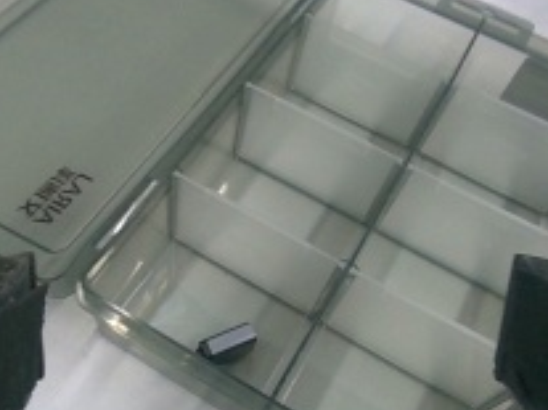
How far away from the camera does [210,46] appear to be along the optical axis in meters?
0.277

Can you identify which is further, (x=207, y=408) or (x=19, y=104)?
(x=19, y=104)

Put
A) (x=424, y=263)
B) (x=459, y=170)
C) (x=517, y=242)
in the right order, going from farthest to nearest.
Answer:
(x=459, y=170), (x=424, y=263), (x=517, y=242)

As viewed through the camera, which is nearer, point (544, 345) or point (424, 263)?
point (544, 345)

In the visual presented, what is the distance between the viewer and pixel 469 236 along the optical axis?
21.3 centimetres

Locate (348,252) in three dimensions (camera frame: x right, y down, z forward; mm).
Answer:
(28, 19, 229)

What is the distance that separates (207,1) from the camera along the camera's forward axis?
0.966 feet

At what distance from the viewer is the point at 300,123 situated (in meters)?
0.214

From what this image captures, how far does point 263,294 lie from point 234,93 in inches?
2.93

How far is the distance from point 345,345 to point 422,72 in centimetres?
11.1

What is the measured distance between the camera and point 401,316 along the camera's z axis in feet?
0.594

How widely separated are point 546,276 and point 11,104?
0.727ft

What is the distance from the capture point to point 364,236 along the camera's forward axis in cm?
21.9

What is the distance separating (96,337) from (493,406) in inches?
5.22

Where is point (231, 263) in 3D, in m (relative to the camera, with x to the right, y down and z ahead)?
(-0.016, 0.021, 0.209)

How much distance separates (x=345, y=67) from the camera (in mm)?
249

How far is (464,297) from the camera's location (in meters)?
0.226
